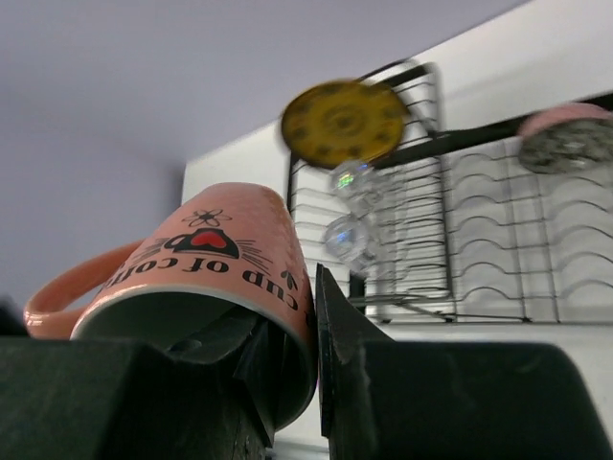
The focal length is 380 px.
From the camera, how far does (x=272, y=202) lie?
0.160 meters

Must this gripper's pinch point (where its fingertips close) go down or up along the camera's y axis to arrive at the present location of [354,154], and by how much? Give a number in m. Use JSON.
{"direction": "up", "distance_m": 0.113}

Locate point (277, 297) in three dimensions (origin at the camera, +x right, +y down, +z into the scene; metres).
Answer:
(-0.010, 0.019, 0.102)

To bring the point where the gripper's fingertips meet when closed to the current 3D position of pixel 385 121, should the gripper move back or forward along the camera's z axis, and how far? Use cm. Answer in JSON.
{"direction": "forward", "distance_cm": 28.2}

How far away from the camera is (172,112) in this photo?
35.36 inches

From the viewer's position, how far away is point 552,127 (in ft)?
1.670

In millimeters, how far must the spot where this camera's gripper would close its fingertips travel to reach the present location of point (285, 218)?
25

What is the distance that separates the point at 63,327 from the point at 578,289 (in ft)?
1.784

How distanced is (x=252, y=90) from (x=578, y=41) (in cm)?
60.2

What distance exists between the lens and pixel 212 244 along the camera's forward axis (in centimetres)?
10.8

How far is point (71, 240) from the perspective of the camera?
2.826ft

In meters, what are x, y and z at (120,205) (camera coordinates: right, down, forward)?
(-0.506, -0.059, 0.976)

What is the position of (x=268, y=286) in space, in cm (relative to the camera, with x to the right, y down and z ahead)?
(-1.2, 1.6, 10.3)

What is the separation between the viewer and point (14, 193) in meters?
0.790

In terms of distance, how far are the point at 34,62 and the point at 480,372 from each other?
3.172 ft

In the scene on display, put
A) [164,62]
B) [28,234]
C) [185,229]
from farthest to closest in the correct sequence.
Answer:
[28,234]
[164,62]
[185,229]

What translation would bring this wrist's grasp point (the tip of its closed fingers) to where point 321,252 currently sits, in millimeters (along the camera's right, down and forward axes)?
(19, 29, 593)

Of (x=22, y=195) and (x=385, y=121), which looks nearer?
(x=385, y=121)

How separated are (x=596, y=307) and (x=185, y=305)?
511 mm

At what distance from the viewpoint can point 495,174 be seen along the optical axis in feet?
1.847

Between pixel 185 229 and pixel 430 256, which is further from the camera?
pixel 430 256

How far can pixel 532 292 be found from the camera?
1.638 feet

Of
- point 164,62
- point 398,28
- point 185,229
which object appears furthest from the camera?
point 164,62

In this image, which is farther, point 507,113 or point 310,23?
point 310,23

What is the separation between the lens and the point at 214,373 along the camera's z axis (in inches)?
1.82

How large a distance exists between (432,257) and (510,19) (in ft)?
1.410

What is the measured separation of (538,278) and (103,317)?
0.534 meters
